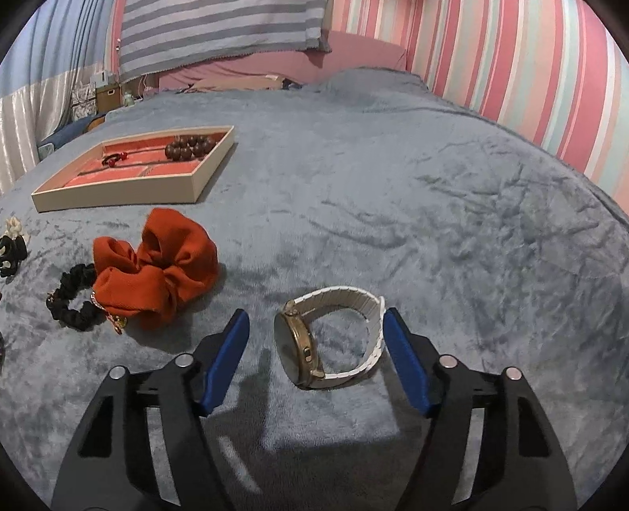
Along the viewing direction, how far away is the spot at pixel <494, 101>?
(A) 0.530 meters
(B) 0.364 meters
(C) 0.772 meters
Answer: C
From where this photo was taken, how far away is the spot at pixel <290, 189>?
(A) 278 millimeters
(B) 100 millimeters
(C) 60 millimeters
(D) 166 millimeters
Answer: A
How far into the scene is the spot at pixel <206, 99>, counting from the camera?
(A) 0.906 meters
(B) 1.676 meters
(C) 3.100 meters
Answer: A
